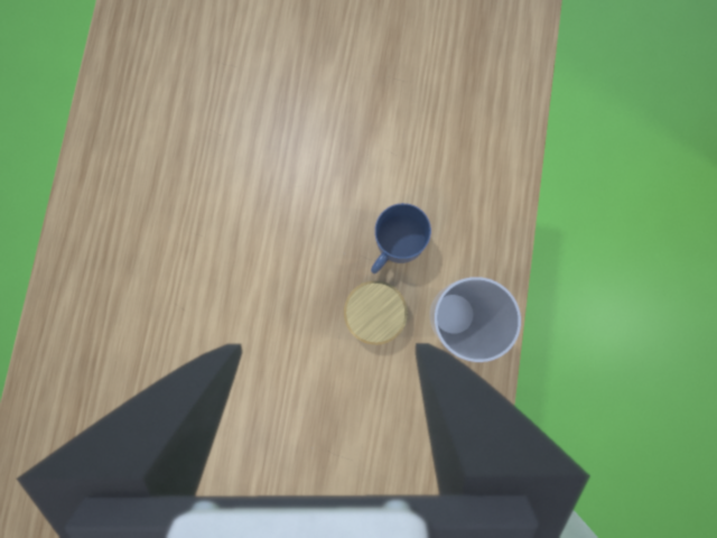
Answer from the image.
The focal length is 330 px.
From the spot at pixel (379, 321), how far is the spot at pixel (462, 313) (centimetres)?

11.8

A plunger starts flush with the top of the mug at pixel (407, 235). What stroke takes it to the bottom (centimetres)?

5.5

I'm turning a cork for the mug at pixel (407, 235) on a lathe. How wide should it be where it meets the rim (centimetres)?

6.8

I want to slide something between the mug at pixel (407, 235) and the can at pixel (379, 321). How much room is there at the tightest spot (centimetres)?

0.9

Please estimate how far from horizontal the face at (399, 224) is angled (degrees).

0

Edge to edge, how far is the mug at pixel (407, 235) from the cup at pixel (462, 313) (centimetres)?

5.3

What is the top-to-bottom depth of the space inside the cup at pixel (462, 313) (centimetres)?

12.4

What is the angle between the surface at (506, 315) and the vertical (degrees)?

2

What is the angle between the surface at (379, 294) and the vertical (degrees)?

90

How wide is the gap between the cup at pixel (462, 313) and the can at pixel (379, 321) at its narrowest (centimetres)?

2.9

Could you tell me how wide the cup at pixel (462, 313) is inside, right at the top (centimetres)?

8.0

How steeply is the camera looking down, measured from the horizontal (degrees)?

82

